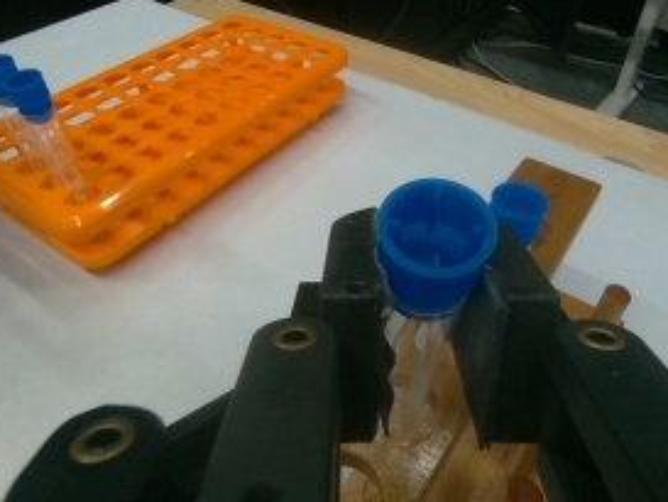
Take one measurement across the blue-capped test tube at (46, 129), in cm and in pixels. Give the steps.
Physical span ≈ 7.0 cm
Opposite edges: (17, 71), (83, 202)
Span in the image = √((83 - 17)² + (202 - 71)²) = 147 px
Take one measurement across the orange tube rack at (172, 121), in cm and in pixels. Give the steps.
Physical span ≈ 23.9 cm
Opposite edges: (8, 212), (347, 59)
Span in the image = √((347 - 8)² + (212 - 59)²) = 372 px
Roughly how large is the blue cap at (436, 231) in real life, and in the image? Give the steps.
Physical span ≈ 2.1 cm
Opposite edges: (436, 179), (436, 314)
Span in the image = 314 - 179 = 135 px
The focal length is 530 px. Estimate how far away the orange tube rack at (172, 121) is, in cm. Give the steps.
Distance from the camera = focal length · physical span / span in the image = 530 · 23.9 / 372 = 34.1 cm
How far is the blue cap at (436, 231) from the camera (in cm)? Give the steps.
Distance from the camera = focal length · physical span / span in the image = 530 · 2.1 / 135 = 8.2 cm
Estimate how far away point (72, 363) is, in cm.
25.6
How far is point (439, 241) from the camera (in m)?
0.085
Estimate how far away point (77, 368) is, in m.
0.253
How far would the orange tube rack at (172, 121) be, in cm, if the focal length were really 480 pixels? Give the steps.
Distance from the camera = focal length · physical span / span in the image = 480 · 23.9 / 372 = 30.8 cm
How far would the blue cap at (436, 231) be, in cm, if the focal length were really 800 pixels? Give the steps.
Distance from the camera = focal length · physical span / span in the image = 800 · 2.1 / 135 = 12.4 cm
